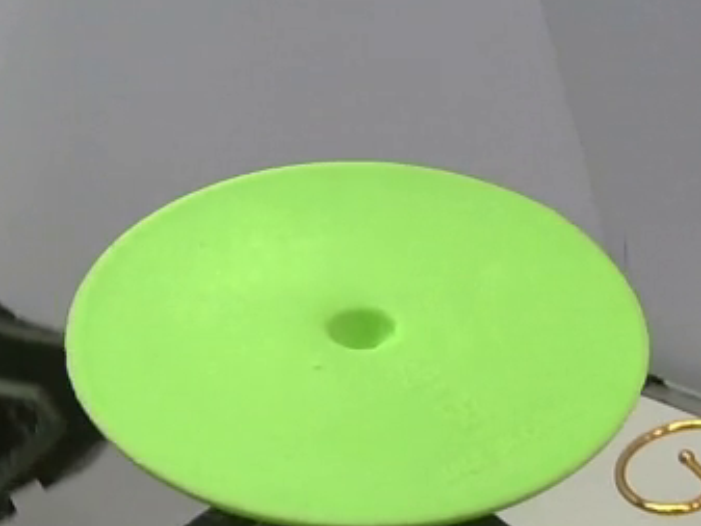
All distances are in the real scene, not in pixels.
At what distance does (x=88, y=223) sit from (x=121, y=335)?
23.44 inches

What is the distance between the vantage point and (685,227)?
800mm

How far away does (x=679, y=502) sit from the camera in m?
0.113

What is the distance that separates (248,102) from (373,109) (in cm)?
11.9

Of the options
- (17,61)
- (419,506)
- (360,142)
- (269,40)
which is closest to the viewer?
(419,506)

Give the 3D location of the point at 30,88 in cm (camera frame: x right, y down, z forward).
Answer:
(-23.9, -12.9, 63.0)

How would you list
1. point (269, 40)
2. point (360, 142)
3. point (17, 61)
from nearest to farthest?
point (17, 61) < point (269, 40) < point (360, 142)

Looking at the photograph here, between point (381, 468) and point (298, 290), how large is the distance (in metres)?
0.030

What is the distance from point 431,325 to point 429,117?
0.701 m

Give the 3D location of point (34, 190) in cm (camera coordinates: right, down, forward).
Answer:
(-24.3, -5.5, 64.3)

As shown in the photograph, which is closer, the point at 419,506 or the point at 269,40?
the point at 419,506

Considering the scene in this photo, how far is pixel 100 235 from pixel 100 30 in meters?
0.157

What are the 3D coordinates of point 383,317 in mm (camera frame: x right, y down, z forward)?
(4, 7, 106)

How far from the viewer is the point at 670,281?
0.856 metres

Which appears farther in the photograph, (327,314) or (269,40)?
(269,40)

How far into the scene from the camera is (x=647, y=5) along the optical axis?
712mm

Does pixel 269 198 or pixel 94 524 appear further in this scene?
pixel 94 524

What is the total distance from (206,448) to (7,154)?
0.604 meters

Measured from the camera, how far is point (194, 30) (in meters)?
0.677

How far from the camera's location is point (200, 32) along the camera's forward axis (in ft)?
2.229

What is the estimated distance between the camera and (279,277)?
4.28 inches

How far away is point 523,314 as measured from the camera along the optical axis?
107 millimetres

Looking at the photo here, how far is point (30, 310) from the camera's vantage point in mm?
657
